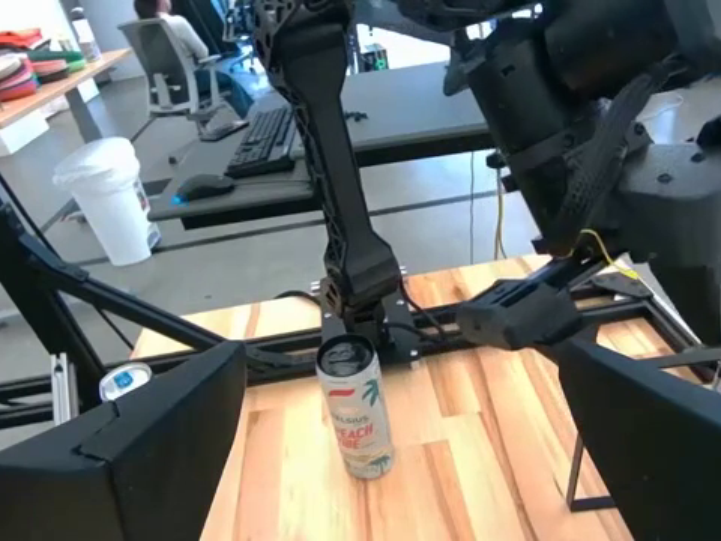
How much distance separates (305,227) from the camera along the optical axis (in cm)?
279.7

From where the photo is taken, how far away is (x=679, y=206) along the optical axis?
0.653 ft

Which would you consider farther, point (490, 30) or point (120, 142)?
point (120, 142)

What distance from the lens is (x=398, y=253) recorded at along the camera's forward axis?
2393mm

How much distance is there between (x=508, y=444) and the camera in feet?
1.68

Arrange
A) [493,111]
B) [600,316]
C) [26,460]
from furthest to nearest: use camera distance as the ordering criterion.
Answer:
[600,316]
[493,111]
[26,460]

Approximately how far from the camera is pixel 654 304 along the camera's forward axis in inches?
24.70

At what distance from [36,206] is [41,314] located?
10.581 feet

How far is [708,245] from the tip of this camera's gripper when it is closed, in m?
0.17

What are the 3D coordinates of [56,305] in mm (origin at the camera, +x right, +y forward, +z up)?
(-343, 545, -40)

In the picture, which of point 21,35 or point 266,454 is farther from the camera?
point 21,35

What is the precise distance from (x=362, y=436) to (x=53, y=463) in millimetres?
428

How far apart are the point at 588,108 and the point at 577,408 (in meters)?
0.18

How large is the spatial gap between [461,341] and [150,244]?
8.318ft

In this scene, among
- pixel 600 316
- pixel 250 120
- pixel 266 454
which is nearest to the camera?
pixel 266 454

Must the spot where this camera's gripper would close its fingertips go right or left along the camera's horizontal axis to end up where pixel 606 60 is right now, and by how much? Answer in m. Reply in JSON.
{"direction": "right", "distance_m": 0.088}

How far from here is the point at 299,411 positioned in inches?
23.31

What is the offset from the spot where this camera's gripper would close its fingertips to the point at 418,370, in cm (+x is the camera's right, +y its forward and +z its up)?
(6.3, 51.0, -10.8)

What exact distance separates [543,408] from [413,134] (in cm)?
58.1

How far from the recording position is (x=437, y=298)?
73.0 cm

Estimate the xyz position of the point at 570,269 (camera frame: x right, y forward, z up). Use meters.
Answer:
(0.109, 0.252, 0.000)

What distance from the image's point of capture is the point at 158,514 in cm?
7.1

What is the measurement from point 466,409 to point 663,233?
386 mm

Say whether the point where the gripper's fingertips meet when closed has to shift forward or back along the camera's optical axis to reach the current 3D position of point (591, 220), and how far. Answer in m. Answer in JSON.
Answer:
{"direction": "forward", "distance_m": 0.127}

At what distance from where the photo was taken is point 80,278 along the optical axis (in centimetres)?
53.2

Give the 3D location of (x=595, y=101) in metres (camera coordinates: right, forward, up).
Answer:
(0.114, 0.234, 0.082)

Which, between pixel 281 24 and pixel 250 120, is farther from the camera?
pixel 250 120
